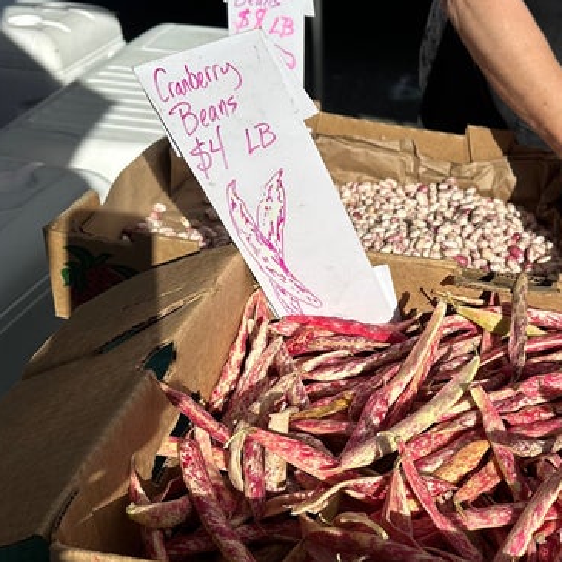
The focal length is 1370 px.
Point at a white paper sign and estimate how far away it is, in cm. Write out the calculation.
Pixel: (265, 176)
Endpoints: (191, 50), (364, 321)
Size in pixels = √((364 − 191)² + (321 − 50)²) = 322 px
Real size ≈ 22.1 cm
Depth = focal length × real size / size in pixels = 1370 × 22.1 / 322 = 94.0 cm
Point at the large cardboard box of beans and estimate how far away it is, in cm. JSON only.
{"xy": [350, 159], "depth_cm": 137.3}
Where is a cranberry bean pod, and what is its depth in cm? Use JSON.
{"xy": [213, 510], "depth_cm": 86.6}
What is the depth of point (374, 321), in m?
1.024
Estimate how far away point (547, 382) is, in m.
0.953
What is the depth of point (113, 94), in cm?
145.0
